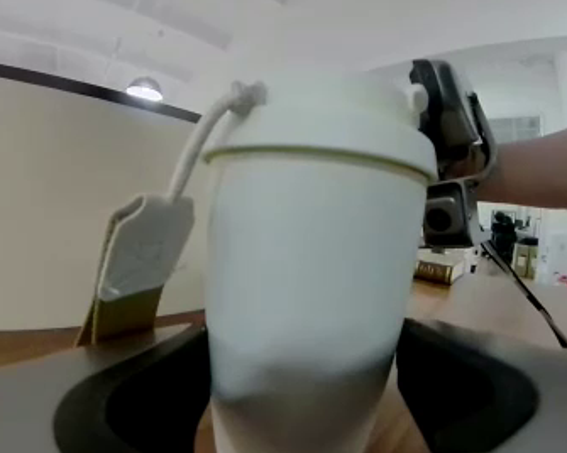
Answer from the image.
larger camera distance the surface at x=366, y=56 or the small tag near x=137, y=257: The surface at x=366, y=56.
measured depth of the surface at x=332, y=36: 7.9ft.
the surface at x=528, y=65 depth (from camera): 5.9ft.
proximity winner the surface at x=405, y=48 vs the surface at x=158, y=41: The surface at x=405, y=48.
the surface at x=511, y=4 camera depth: 3.4ft.
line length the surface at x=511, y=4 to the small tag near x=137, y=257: 8.5ft.
